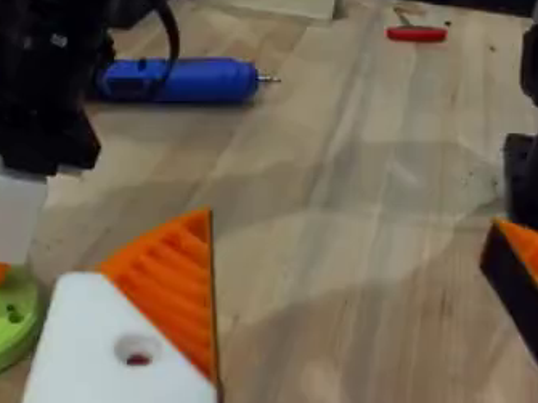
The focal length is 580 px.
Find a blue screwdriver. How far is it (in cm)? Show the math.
Position in the image: (211, 81)
Endpoints: (187, 58), (187, 101)
Span in the image = 101 - 58 = 43 px
True span ≈ 4.3 cm
Depth = focal length · true span / span in the image = 580 · 4.3 / 43 = 58.0 cm
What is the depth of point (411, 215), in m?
0.473
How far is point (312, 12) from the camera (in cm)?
81.9
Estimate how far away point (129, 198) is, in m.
0.477
